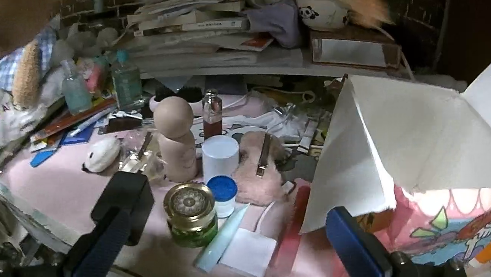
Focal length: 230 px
Question: In this image, which is closer: the gold-lidded jar or the white-flapped box? Answer in a sentence.
Answer: Of the gold-lidded jar and the white-flapped box, the one in front from the camera's view is the gold-lidded jar.

Question: Width across the gold-lidded jar, please. Answer in a sentence.
Answer: Width-wise, the gold-lidded jar comes in at 4.3 cm.

Question: Compute the depth of the cluttered pink counter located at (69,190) in camera coordinates. Answer in a sentence.
Answer: From the lens, the cluttered pink counter is about 24.6 cm away.

